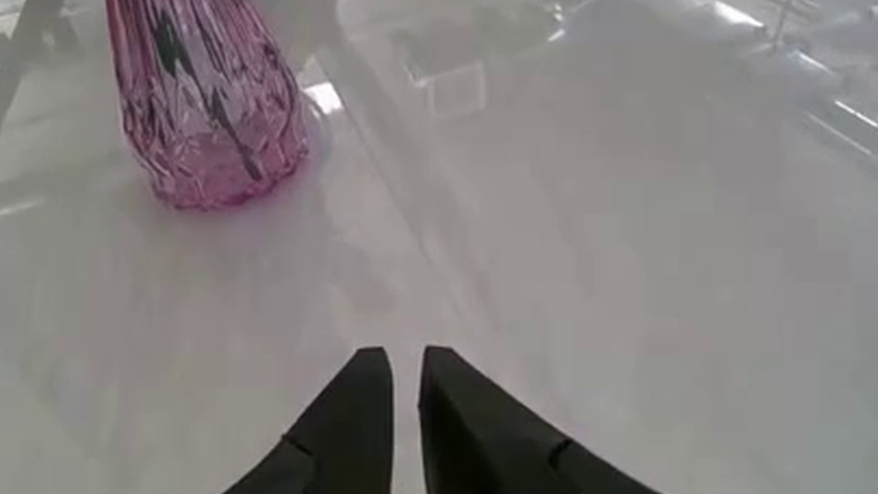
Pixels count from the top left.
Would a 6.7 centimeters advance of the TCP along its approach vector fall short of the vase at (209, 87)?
yes

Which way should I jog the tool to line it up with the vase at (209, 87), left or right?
left

